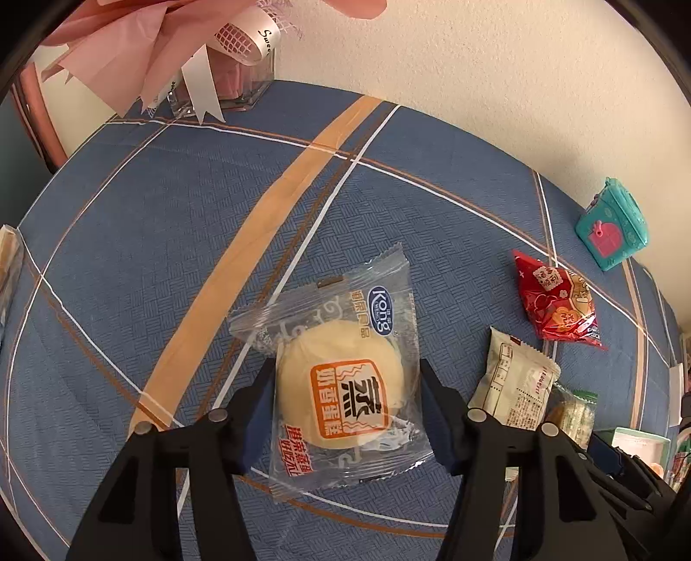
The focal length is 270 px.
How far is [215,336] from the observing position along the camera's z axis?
133mm

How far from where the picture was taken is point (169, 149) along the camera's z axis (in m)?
0.192

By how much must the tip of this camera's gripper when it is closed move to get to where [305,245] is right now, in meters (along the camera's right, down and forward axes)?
(-0.024, -0.066, 0.030)

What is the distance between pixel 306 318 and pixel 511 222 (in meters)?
0.202

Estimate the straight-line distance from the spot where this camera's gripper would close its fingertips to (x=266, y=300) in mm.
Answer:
57

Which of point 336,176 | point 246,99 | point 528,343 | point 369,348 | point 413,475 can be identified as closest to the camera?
point 369,348

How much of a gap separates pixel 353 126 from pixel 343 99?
0.073 meters

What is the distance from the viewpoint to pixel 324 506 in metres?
0.105

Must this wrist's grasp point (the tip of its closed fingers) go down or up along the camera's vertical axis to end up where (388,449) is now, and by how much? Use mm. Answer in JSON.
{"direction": "down", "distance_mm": 27}

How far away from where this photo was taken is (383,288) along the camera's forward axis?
10.9 cm

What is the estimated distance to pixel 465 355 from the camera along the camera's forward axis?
145mm

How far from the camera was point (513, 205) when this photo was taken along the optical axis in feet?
0.677

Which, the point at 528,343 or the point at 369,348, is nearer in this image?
the point at 369,348

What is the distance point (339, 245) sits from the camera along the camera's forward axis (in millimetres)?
163

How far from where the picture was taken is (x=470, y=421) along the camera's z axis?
0.071 metres

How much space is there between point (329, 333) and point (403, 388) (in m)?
0.035

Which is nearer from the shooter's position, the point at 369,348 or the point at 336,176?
the point at 369,348

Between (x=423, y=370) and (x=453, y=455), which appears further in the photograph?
(x=423, y=370)

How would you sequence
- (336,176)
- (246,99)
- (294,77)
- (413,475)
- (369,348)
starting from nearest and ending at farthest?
1. (369,348)
2. (413,475)
3. (336,176)
4. (246,99)
5. (294,77)

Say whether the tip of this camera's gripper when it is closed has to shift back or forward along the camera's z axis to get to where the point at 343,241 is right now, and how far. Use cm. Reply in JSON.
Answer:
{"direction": "forward", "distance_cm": 3.4}

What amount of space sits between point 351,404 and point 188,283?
0.401 feet

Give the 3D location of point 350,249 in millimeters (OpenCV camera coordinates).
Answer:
(4, -29, 163)

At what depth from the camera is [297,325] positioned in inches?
4.01

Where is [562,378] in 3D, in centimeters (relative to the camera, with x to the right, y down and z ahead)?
(16.8, 6.3, 14.5)

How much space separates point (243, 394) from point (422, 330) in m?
0.104

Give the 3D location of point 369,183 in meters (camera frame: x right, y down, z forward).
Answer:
(0.020, -0.087, 0.189)

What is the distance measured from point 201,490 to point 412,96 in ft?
1.227
